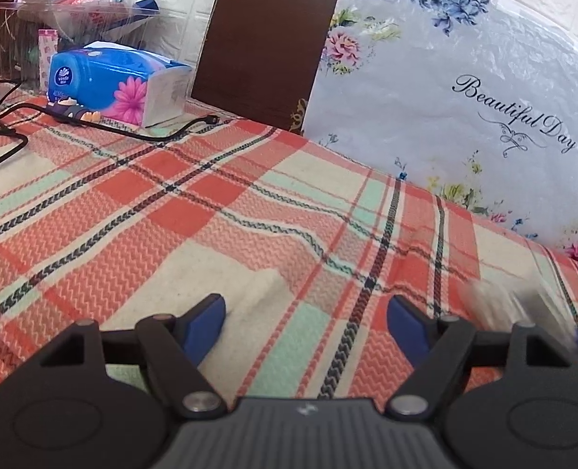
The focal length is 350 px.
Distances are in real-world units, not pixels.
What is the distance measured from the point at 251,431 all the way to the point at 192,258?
0.134 meters

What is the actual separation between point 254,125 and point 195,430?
0.373 meters

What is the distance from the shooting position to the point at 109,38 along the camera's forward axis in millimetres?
370

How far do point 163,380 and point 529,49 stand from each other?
0.430 meters

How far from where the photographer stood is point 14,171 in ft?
0.629

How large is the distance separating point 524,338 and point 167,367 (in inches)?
3.59

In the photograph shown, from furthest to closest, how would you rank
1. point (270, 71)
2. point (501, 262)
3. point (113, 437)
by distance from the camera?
point (270, 71), point (501, 262), point (113, 437)

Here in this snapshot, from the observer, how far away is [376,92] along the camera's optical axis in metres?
0.364

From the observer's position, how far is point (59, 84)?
0.912 ft

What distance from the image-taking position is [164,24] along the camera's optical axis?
42.6cm

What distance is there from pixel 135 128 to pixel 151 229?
0.148 m

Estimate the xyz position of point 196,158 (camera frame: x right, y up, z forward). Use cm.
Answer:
(-7.7, 6.2, 27.9)

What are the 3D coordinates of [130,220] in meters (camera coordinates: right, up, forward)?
(-0.092, 0.008, 0.190)

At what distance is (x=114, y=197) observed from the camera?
0.203 m

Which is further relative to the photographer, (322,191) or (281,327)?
(322,191)

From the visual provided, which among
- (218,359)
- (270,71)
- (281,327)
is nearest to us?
(218,359)

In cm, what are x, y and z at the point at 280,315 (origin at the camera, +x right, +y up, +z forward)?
(-0.4, -3.9, 16.7)

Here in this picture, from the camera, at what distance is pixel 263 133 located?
1.230 ft

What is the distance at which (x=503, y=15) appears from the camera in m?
0.276

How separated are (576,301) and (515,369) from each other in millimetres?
288

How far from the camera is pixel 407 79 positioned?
34.5 centimetres

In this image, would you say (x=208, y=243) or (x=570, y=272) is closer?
(x=208, y=243)

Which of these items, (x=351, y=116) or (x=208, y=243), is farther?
(x=351, y=116)
